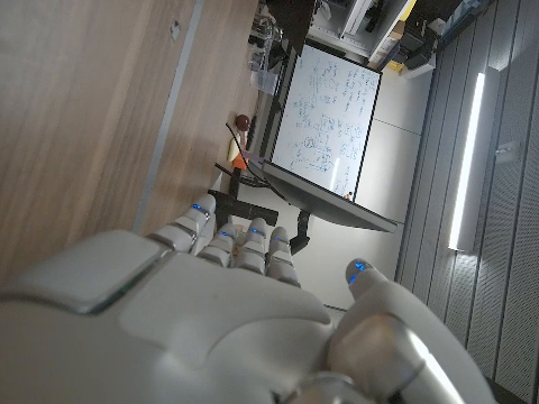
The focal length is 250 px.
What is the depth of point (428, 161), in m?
2.163
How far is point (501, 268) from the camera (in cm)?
139.6
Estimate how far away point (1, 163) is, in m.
0.108
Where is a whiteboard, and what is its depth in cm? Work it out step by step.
Pixel: (326, 122)
Endpoints: (284, 109), (367, 131)
Size in the image = sqrt((367 - 284)^2 + (131 - 109)^2) = 86 px
Real size ≈ 68.5 cm
Distance = focal length * real size / size in the image = 250 * 68.5 / 86 = 199.1 cm
